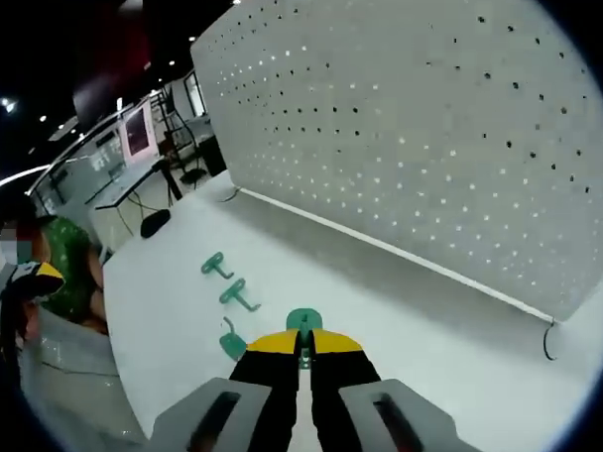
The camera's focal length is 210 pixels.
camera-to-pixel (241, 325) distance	8.9 inches
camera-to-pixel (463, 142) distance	5.1 inches
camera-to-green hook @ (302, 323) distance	5.0 inches
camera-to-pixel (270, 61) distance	8.2 inches
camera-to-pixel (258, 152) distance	13.7 inches
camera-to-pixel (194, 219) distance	17.3 inches
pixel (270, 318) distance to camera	9.0 inches
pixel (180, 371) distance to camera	7.1 inches
